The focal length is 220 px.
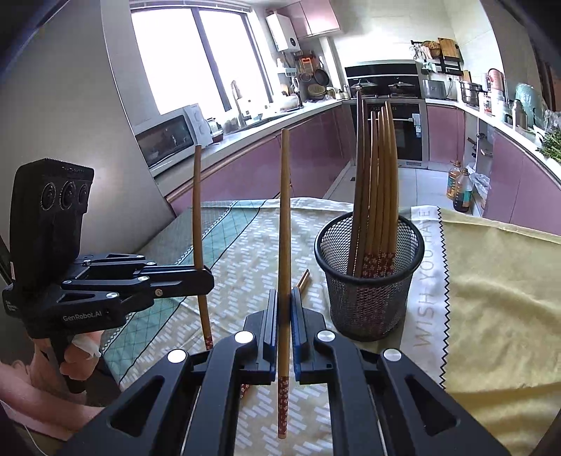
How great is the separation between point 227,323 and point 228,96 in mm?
1911

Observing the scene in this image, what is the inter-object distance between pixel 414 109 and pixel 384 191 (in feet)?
7.254

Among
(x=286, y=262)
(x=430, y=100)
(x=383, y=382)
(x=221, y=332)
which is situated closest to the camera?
(x=383, y=382)

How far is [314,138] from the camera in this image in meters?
1.485

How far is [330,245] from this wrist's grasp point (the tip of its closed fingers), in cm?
7.9

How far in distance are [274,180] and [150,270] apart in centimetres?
106.4

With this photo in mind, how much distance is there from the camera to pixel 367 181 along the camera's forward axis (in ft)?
0.574

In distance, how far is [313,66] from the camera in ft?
6.566

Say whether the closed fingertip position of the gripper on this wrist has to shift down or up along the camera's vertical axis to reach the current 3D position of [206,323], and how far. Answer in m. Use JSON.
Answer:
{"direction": "down", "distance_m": 0.023}

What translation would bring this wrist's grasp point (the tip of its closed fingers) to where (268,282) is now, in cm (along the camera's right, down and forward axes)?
(-1.9, 1.6, 15.7)

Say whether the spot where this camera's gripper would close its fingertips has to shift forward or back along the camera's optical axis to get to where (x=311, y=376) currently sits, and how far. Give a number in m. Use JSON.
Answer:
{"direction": "back", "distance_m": 0.062}

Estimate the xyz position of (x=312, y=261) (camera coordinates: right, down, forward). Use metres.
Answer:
(0.042, 0.025, 0.294)

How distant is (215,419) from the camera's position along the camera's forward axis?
41 mm

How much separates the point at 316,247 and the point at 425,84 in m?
2.466

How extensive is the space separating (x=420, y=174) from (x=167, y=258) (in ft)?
7.569

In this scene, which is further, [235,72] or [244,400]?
[235,72]

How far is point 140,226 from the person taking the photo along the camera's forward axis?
496 millimetres

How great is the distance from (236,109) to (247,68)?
782 mm

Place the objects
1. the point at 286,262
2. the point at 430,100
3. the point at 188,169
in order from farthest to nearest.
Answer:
the point at 430,100, the point at 188,169, the point at 286,262

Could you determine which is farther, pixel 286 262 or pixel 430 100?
pixel 430 100

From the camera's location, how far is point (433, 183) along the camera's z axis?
64.02 inches

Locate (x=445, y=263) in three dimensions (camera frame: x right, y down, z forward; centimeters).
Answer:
(20.8, 2.6, 21.5)

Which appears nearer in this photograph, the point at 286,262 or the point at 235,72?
the point at 286,262

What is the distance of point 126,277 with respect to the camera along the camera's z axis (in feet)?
0.452

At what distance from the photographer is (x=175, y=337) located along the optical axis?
24.4cm

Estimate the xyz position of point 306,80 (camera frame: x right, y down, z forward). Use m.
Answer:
(0.306, -2.002, 2.095)

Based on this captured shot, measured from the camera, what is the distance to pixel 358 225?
0.603ft
